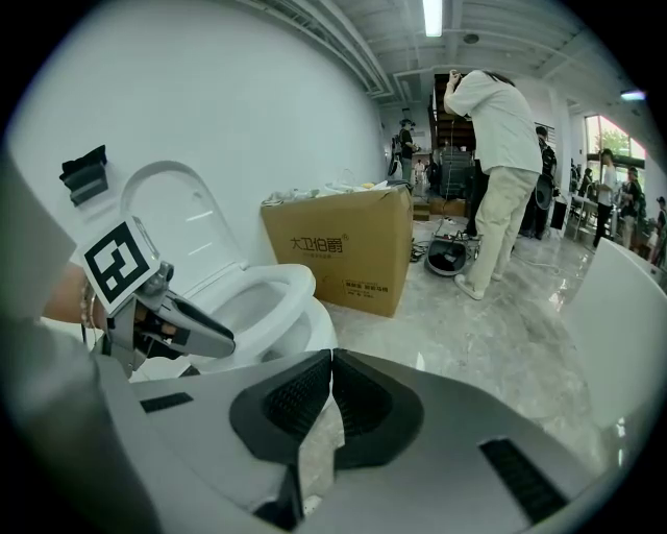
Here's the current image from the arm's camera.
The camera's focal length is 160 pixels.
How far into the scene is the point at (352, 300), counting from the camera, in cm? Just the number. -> 90.3
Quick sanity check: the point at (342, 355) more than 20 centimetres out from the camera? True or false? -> False
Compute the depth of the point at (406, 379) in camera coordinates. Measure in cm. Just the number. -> 6.8
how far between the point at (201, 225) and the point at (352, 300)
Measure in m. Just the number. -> 0.820
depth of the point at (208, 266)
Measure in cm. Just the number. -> 51.8
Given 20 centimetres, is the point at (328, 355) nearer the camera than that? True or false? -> True
